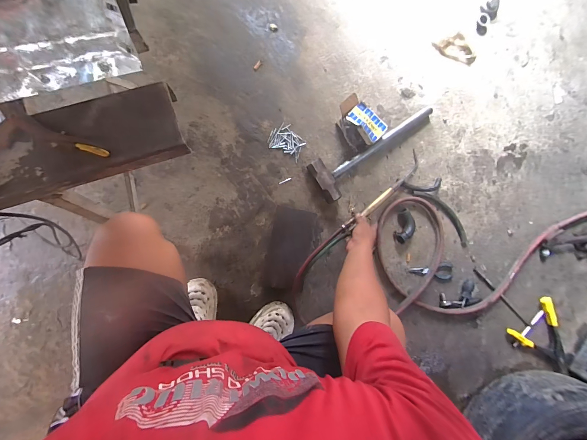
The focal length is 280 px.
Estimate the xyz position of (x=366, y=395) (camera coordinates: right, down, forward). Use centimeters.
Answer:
(7.7, 18.7, 30.0)

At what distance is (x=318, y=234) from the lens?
0.93 metres

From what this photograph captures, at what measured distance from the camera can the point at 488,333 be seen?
1052mm

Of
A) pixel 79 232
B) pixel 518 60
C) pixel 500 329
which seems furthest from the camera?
pixel 500 329

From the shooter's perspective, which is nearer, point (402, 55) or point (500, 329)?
point (402, 55)

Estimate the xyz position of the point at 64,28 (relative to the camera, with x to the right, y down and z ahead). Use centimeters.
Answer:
(-22.4, -18.8, 26.4)

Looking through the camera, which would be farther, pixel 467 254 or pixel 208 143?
pixel 467 254

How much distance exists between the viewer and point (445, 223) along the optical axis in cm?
99.1

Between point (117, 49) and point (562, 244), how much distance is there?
4.972 feet

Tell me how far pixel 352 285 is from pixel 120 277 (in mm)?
434

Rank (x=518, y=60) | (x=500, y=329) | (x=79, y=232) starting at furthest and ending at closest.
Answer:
(x=500, y=329), (x=518, y=60), (x=79, y=232)

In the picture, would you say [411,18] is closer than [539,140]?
Yes

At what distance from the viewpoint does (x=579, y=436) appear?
0.91 metres

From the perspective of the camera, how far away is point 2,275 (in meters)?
0.81

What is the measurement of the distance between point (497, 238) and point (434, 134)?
461 mm

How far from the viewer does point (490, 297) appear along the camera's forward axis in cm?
104.2

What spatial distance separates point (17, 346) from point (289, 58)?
1213 millimetres

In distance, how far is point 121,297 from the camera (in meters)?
0.49

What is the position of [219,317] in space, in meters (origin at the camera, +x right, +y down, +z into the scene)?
(-0.234, 0.308, 0.878)

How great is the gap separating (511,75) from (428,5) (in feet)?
1.23

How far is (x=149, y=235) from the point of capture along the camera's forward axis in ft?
1.78

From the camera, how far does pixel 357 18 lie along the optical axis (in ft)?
3.05

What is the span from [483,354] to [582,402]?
272 mm
